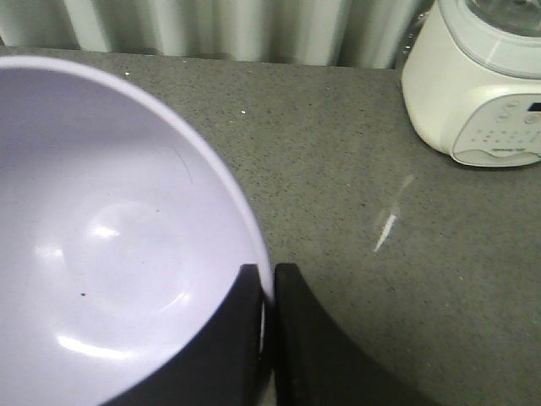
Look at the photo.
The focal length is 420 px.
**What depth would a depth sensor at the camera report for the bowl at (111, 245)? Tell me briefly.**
Estimated at 171 millimetres.

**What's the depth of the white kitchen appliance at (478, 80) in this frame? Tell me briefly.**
Looks like 482 millimetres.

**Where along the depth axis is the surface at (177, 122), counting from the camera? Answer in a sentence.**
It's roughly 122 millimetres from the lens.

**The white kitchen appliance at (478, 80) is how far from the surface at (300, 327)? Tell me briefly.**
Around 484 millimetres.

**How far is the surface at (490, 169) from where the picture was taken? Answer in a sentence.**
The camera is 605 millimetres from the surface at (490, 169).

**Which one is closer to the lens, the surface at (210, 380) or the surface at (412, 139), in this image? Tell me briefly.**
the surface at (210, 380)

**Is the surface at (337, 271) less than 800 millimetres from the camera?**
yes

